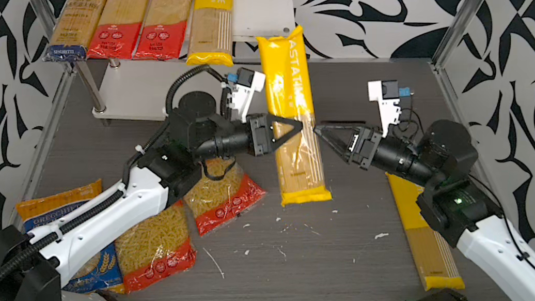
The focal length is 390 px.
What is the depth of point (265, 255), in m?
0.865
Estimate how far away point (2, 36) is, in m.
0.961
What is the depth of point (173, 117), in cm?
56.9
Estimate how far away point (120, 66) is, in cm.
114.2
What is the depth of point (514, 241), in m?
0.502
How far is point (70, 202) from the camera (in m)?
0.893
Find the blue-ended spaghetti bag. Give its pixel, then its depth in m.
(78, 18), 0.801 m
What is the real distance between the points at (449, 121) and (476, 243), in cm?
16.4
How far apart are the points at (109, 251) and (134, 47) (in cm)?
43.9
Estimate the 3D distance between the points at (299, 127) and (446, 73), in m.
0.844
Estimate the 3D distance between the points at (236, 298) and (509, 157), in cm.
74.9
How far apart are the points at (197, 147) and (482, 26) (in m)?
0.931
